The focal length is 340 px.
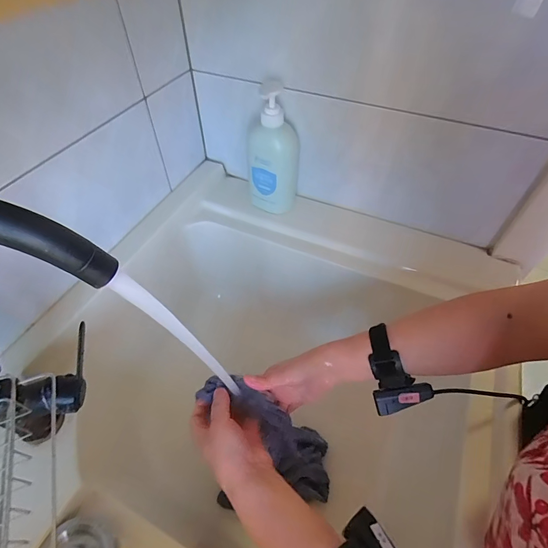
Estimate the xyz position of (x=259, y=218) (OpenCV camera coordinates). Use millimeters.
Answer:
(-28, -106, 642)

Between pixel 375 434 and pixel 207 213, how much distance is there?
0.489 meters

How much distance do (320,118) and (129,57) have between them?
0.287 metres

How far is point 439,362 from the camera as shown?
380 millimetres

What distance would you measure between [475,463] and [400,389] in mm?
117

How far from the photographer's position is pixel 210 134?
26.23 inches

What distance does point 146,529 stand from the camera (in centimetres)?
36.5

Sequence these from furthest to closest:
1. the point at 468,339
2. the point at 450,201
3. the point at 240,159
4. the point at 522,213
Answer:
the point at 240,159 → the point at 450,201 → the point at 522,213 → the point at 468,339

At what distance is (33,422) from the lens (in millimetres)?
356

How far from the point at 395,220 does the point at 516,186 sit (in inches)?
7.44

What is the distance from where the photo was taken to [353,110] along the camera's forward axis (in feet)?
1.661

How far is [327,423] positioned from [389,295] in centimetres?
24.3

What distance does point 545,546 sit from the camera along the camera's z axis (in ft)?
0.700

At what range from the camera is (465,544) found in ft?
1.165

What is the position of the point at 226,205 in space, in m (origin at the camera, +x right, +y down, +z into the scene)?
(-0.094, -0.135, 0.662)

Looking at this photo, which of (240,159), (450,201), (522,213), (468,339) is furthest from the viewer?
(240,159)

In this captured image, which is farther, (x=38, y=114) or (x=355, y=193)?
(x=355, y=193)

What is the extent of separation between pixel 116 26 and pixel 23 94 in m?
0.150

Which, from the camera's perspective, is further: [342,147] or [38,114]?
[342,147]

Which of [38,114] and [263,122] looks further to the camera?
[263,122]

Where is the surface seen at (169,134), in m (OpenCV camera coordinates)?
(-0.200, -0.266, 0.643)

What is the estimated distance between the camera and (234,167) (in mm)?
704

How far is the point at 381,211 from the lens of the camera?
24.94 inches
